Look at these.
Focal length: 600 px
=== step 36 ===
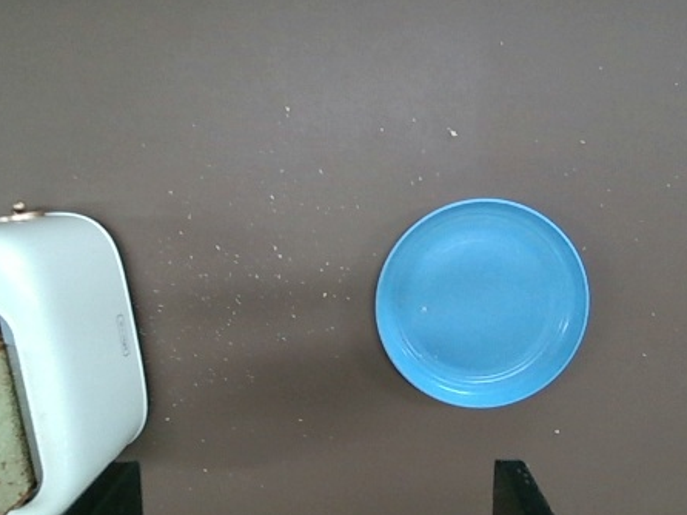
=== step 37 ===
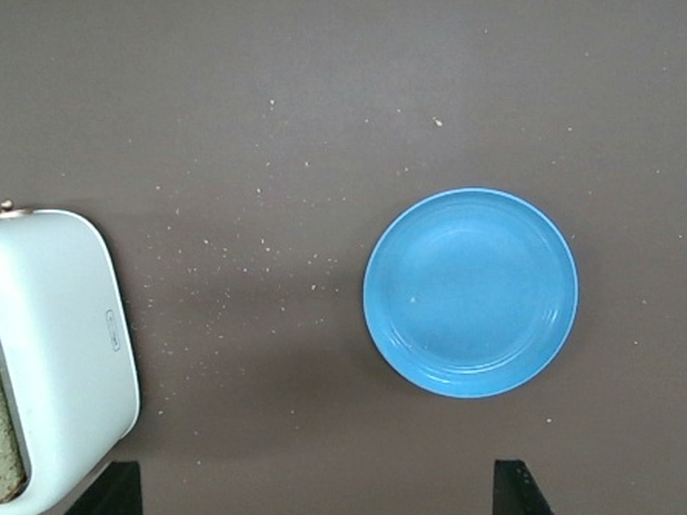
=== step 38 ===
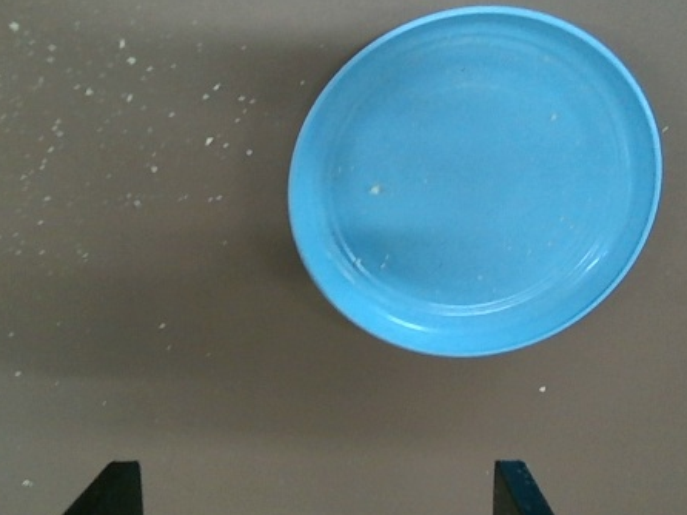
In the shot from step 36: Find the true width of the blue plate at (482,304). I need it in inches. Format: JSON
{"estimate_in": 7.8}

